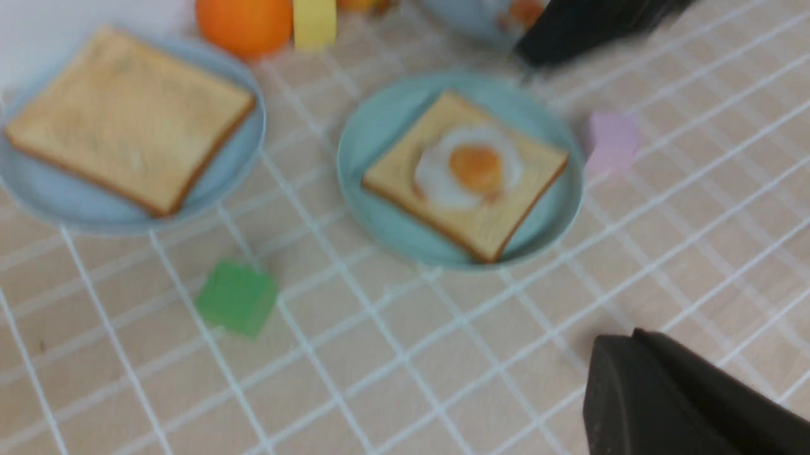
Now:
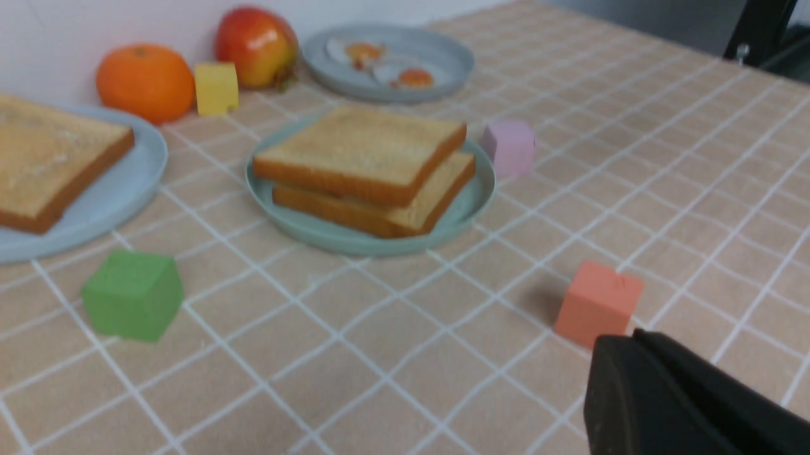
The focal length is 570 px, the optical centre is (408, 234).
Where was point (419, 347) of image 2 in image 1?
[472, 381]
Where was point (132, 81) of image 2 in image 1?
[238, 26]
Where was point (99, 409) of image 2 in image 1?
[209, 402]
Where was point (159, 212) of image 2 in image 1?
[259, 182]
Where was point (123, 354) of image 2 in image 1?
[228, 349]
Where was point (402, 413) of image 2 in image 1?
[447, 449]
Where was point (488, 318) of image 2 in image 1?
[540, 358]
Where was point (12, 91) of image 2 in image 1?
[124, 23]
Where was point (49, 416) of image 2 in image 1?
[171, 403]
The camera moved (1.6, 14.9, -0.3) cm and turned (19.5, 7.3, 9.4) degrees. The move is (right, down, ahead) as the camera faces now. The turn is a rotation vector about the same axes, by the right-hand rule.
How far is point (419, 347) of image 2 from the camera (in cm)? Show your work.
Same point in image 1: (472, 381)
Lens distortion: small
Without the rotation = (472, 381) rotated by (-19.5, -7.3, -9.4) degrees = (447, 605)
Disparity in y = 605 - 347 = 258 px
Pixels from centre = 605 - 234 = 371 px
Depth = (focal length × move down - pixels from centre × move ahead) / disparity = (570 × 14.9 - 371 × (-0.3)) / 258 = (8493 - (-111.3)) / 258 = 8604.3 / 258 = 33.3 cm
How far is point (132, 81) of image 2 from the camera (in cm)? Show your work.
Same point in image 1: (238, 26)
Lens distortion: small
Without the rotation = (238, 26) rotated by (-19.5, -7.3, -9.4) degrees = (151, 259)
Disparity in y = 259 - 81 = 178 px
Pixels from centre = 259 - 234 = 25 px
Depth = (focal length × move down - pixels from centre × move ahead) / disparity = (570 × 14.9 - 25 × (-0.3)) / 178 = (8493 - (-7.5)) / 178 = 8500.5 / 178 = 47.8 cm
